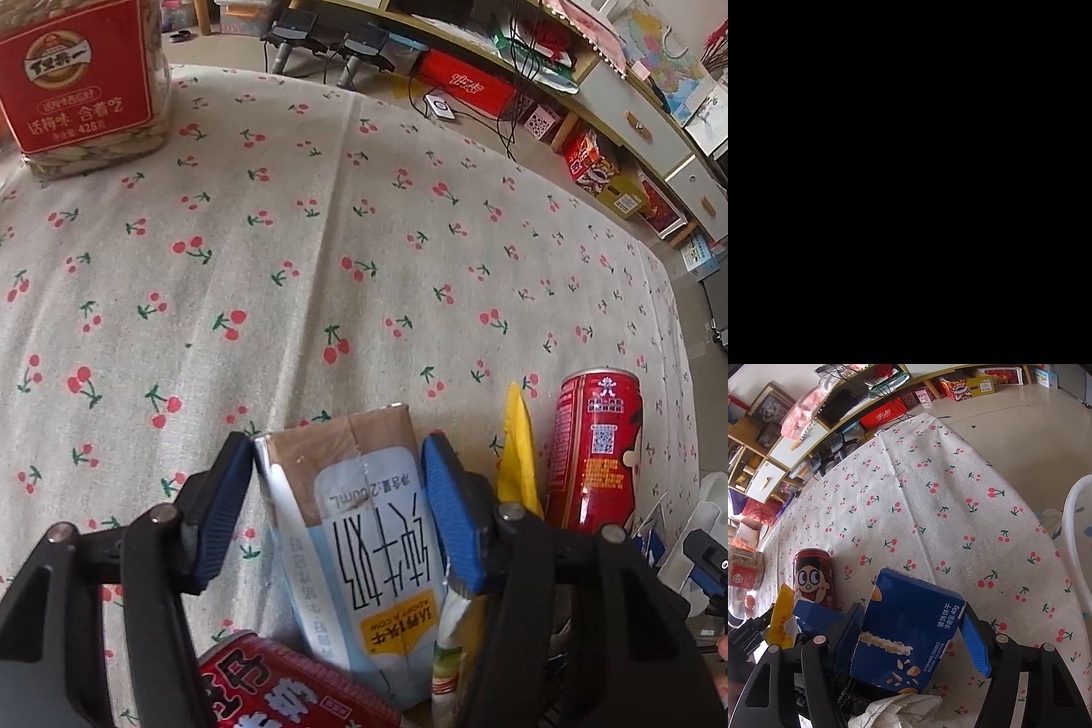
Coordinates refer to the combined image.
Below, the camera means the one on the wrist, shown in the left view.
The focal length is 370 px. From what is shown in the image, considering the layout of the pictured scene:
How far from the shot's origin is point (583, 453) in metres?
0.15

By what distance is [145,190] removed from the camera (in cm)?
14.5

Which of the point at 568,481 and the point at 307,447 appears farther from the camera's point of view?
the point at 568,481

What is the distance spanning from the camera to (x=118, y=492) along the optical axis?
4.33 inches

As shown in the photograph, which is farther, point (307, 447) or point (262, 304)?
point (262, 304)

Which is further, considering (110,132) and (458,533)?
(110,132)

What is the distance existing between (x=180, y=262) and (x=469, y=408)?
14.9 cm

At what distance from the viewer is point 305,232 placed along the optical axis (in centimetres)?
16.4

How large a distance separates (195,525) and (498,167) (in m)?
0.28

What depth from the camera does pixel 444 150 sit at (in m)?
0.22

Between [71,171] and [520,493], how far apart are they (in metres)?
0.26

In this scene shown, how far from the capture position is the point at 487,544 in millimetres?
72

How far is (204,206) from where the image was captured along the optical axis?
0.15m

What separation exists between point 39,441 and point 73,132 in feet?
0.49

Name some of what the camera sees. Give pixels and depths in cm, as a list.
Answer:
- cherry-print tabletop (230, 259): 14.9 cm
- yellow plastic wrapper (516, 450): 12.7 cm
- upright red drink can (595, 450): 14.3 cm

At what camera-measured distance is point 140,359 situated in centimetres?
12.6

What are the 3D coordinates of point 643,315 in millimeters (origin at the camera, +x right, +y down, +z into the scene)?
(245, -39, 251)

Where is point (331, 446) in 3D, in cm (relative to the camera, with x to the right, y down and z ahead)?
(-0.9, 2.4, 10.7)
